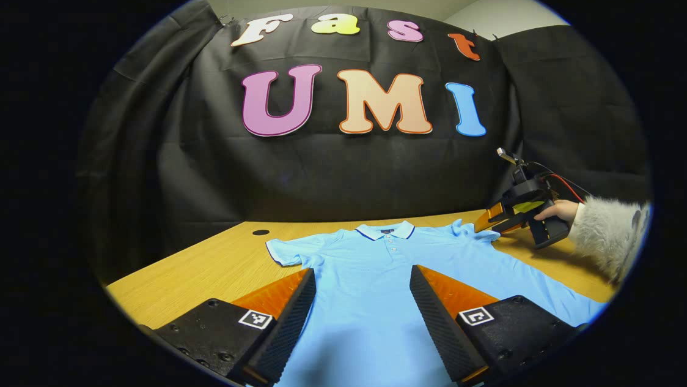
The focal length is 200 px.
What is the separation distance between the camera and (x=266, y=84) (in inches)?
23.68

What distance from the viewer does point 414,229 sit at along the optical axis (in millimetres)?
510

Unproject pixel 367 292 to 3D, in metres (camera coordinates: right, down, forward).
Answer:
(0.028, 0.148, 0.226)

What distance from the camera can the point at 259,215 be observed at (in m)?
0.693

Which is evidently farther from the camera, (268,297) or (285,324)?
(268,297)

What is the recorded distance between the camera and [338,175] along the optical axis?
0.661 metres

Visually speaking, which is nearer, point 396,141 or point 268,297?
point 268,297

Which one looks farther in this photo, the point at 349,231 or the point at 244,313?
the point at 349,231

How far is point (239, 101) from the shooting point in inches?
23.93

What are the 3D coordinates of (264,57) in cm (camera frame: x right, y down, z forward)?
(-35.6, -64.8, 58.8)

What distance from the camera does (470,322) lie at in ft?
0.176

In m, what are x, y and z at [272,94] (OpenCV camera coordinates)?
(-0.276, -0.413, 0.612)

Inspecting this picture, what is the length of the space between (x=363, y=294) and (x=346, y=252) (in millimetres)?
173

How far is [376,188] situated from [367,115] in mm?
294

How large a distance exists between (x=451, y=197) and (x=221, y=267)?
756 millimetres

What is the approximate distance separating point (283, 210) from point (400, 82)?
70.1 cm

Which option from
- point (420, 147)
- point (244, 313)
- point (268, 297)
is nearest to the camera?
point (244, 313)

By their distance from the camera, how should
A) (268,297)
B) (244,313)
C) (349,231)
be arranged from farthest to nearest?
(349,231) → (268,297) → (244,313)

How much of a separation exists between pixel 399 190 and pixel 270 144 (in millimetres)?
492

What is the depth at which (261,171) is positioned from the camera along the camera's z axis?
2.153ft

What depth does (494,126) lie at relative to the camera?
619mm

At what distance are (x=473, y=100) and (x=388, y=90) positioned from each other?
39.0 cm

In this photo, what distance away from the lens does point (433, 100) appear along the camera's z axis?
623 millimetres
